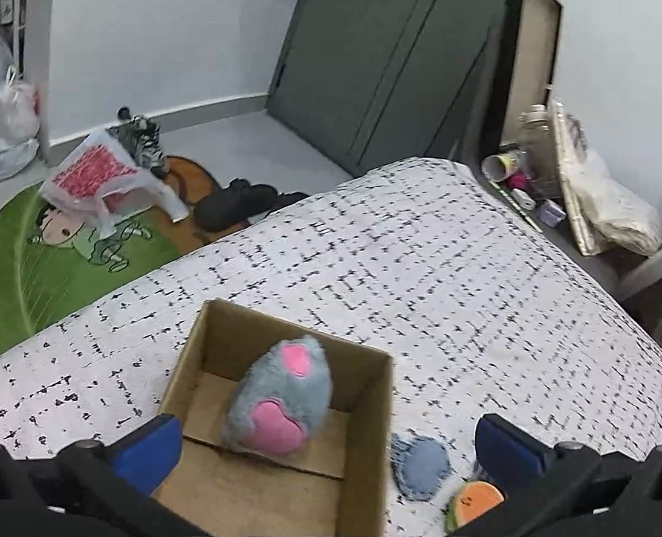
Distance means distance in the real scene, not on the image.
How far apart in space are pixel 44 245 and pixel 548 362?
1.08 metres

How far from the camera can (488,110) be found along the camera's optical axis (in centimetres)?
87.8

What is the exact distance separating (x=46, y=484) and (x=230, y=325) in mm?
268

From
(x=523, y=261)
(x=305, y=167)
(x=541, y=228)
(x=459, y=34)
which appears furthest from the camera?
(x=305, y=167)

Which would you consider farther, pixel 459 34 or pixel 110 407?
pixel 459 34

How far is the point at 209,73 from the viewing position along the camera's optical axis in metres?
1.42

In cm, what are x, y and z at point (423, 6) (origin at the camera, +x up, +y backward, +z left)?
(81.3, -119.7, -28.0)

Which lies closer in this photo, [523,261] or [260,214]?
[523,261]

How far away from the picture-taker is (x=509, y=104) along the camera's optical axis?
85.6 cm

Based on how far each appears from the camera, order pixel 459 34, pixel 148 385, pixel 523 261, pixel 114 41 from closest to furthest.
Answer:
pixel 148 385 → pixel 523 261 → pixel 114 41 → pixel 459 34

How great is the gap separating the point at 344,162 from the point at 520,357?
48.06 inches

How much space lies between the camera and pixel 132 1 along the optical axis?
1.00 m

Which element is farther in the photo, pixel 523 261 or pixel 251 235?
pixel 523 261

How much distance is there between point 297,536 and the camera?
0.30 meters

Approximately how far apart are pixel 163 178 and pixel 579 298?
110.7 centimetres

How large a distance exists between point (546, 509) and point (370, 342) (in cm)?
40.8

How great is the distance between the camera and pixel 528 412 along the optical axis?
1.493ft

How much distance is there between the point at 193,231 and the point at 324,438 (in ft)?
2.83

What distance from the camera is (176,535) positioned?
2.33 inches

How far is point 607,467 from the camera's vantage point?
7.9 centimetres

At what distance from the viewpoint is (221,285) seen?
45.3 centimetres

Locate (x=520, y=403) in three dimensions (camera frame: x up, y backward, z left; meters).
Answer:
(-0.149, -0.463, -0.216)

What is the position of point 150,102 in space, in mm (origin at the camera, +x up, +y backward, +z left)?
(551, -1314, 582)
